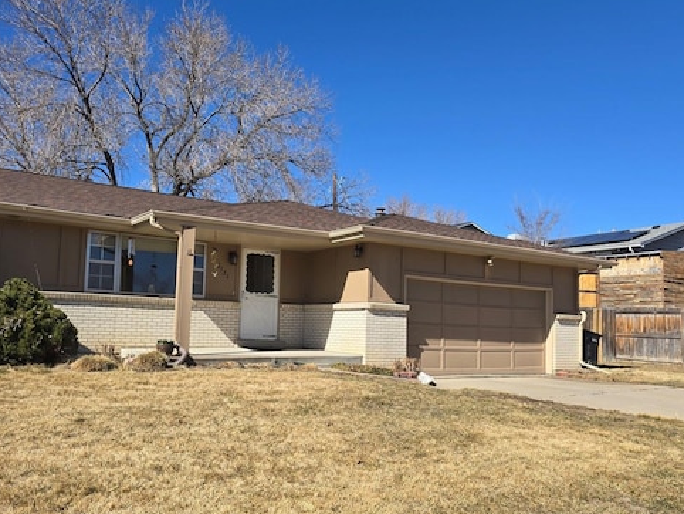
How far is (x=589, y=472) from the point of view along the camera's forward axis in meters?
5.28

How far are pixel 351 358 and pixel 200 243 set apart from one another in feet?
14.3

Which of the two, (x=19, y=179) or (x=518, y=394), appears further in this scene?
(x=19, y=179)

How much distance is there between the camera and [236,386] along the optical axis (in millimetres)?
8225

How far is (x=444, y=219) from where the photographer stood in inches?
2067

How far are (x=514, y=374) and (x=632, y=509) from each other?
10510 millimetres

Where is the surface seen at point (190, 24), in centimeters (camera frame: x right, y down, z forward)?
(-654, -1002, 2571)

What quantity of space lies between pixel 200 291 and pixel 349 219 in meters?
4.81

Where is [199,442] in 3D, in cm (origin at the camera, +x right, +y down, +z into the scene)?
(-131, 171, 539)

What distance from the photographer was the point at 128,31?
24864mm

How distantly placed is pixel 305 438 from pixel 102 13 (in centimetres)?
2411

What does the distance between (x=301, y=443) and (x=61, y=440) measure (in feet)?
7.03

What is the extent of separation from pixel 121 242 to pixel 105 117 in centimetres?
1463

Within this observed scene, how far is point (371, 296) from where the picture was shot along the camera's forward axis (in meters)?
12.3

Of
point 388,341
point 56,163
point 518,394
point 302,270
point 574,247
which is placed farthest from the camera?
point 574,247

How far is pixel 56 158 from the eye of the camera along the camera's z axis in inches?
929

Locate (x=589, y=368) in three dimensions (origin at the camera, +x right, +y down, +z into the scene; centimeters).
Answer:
(639, 289, 1567)

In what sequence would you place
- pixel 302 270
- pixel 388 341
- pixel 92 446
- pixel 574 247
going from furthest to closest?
1. pixel 574 247
2. pixel 302 270
3. pixel 388 341
4. pixel 92 446

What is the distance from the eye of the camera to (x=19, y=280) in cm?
1022

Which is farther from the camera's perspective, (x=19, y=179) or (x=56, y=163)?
(x=56, y=163)

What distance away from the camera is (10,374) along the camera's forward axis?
28.1 feet

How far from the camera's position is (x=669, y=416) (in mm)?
8562

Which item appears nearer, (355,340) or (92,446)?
(92,446)
